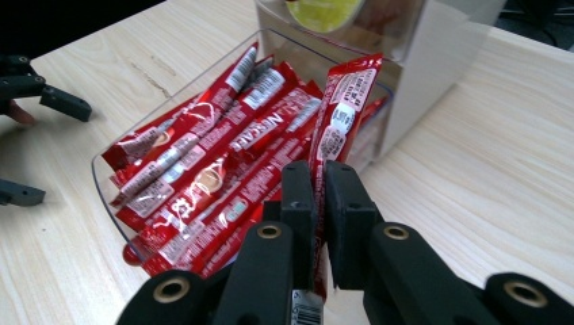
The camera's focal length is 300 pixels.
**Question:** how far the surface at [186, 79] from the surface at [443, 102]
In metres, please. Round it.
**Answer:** The actual distance between the surface at [186, 79] and the surface at [443, 102] is close to 0.27 m.

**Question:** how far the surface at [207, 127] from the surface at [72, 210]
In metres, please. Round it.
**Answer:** The actual distance between the surface at [207, 127] and the surface at [72, 210] is close to 0.15 m.

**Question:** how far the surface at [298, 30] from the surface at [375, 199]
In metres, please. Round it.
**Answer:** The actual distance between the surface at [298, 30] and the surface at [375, 199] is close to 0.14 m.

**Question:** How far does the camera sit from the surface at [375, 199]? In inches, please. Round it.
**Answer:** Measured from the camera, the surface at [375, 199] is 9 in away.

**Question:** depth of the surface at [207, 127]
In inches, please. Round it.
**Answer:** The distance from the camera to the surface at [207, 127] is 8 in.

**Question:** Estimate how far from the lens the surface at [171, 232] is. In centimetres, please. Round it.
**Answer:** Relative to the camera, the surface at [171, 232] sits at a depth of 16 cm.

